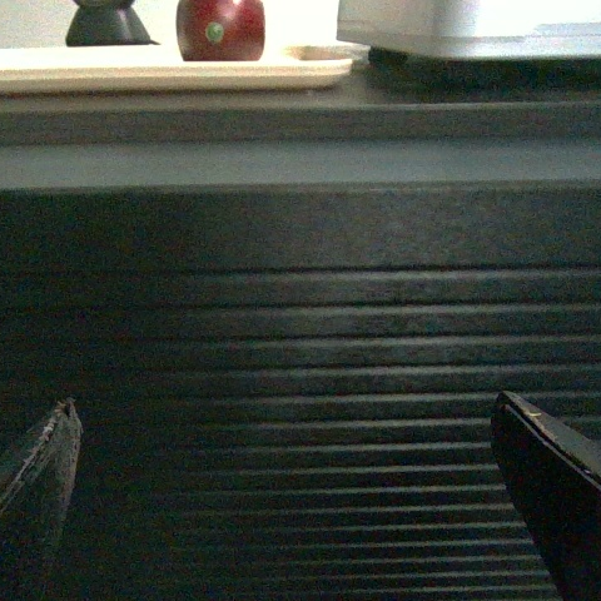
- Suppose you trimmed away the left half of the picture. Would most of the scale seen at <488, 28> remain? Format: JSON
- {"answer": "yes"}
- If the goal is to get the scale seen at <488, 28> nearer the photo's vertical midline, should I tap its left or right side? Format: JSON
- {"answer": "right"}
